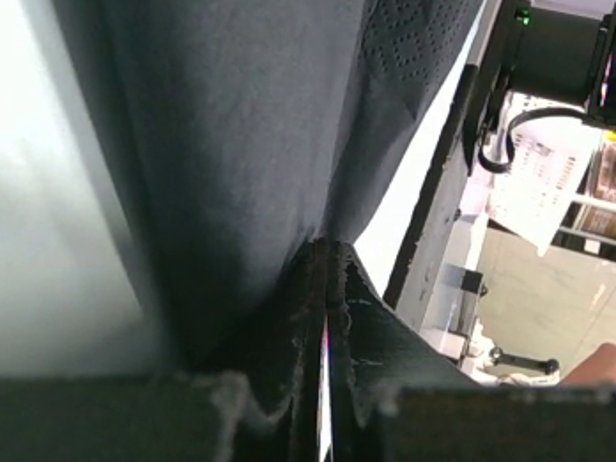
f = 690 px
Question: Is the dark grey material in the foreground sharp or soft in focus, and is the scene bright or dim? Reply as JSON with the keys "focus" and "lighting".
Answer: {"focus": "soft", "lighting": "bright"}

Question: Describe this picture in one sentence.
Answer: A dark grey, napkin-like sheet with a dotted, embossed edge is held up close in a dark gripper over a white surface, with some equipment and printed paper off to the right.

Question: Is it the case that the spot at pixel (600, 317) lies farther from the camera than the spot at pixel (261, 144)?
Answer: Yes

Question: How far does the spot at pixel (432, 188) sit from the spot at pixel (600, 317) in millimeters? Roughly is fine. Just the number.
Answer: 4678

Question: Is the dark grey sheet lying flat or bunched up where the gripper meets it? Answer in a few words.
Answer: Bunched up and creased

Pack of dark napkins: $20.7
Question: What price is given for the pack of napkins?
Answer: The pack of napkins is priced at $20.7.

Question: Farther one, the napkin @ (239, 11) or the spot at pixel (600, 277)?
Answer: spot at pixel (600, 277)

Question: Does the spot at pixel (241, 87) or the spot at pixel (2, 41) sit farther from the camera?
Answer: spot at pixel (241, 87)

